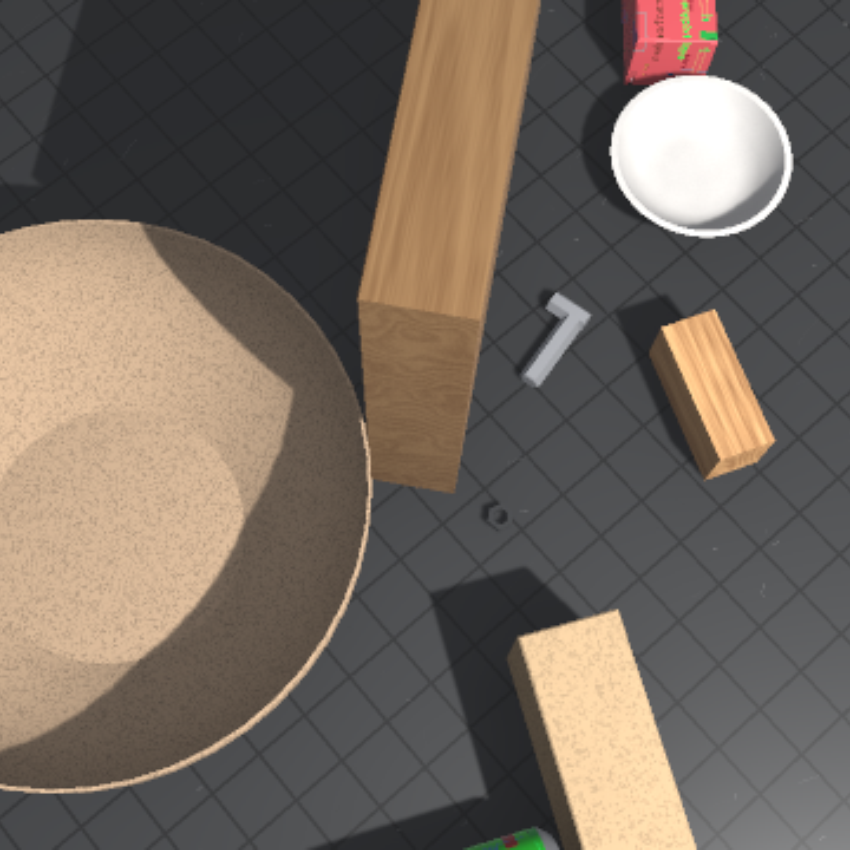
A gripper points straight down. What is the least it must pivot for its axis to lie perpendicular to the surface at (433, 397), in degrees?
90°
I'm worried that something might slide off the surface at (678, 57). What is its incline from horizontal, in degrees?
90°
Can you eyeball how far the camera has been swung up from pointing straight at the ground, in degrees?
18°
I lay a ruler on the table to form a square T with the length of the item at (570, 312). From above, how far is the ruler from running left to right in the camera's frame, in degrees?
32°
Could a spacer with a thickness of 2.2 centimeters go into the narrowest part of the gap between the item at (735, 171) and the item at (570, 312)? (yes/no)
yes
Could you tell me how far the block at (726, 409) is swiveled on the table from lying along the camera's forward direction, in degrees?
23°
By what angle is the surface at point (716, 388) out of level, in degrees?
0°
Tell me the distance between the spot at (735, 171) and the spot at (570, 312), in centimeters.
10.4 centimeters
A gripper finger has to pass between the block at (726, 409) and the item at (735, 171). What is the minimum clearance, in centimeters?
3.7 centimeters
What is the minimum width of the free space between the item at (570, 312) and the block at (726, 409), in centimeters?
2.9 centimeters
